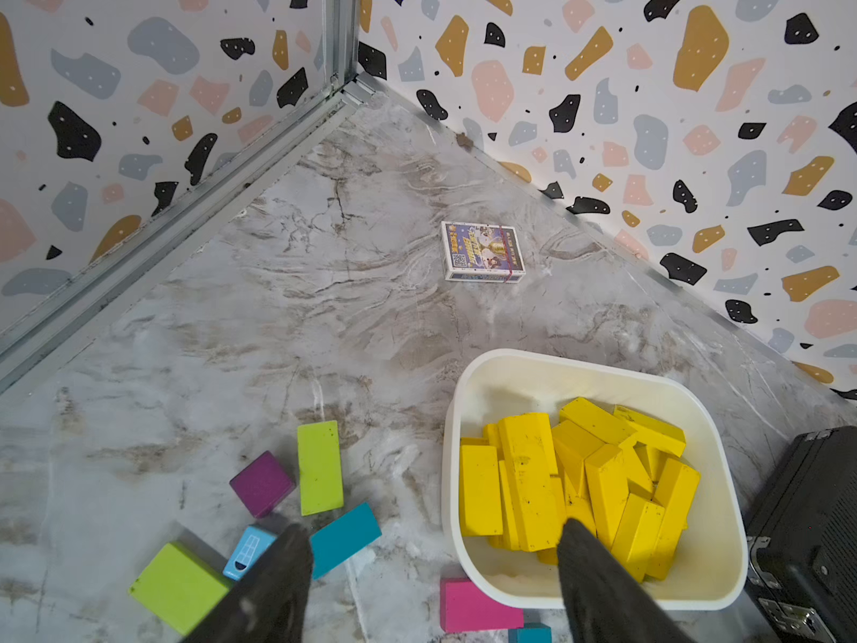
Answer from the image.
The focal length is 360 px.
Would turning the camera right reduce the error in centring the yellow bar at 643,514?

yes

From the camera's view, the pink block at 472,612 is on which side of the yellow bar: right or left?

left

